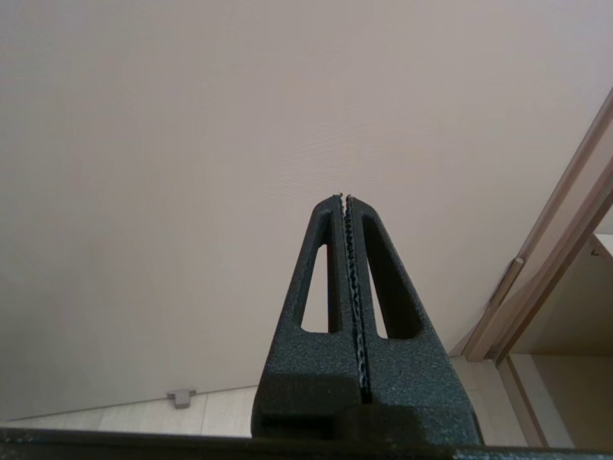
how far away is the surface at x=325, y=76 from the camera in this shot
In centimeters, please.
37.8 centimetres
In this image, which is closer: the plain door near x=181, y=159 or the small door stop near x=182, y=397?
The plain door
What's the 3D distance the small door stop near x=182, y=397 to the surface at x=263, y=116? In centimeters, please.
54.0 centimetres
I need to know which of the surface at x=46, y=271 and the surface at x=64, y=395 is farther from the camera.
The surface at x=64, y=395
